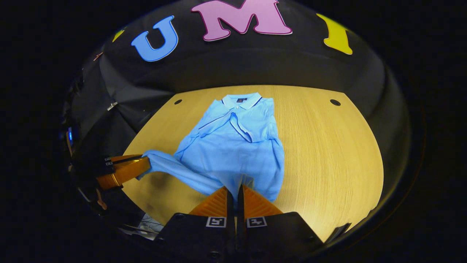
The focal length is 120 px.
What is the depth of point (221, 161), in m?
0.294
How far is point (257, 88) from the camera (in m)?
0.549
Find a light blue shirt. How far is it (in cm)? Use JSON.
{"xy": [229, 154], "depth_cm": 30.5}
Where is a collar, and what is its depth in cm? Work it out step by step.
Position in the image: (253, 97)
Edges: (222, 103), (259, 100)
Span in pixels = sqrt((259 - 222)^2 + (103 - 100)^2) = 37 px
Real span: about 15.5 cm
Depth = focal length * real span / span in pixels = 120 * 15.5 / 37 = 50.3 cm
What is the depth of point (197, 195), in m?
0.236
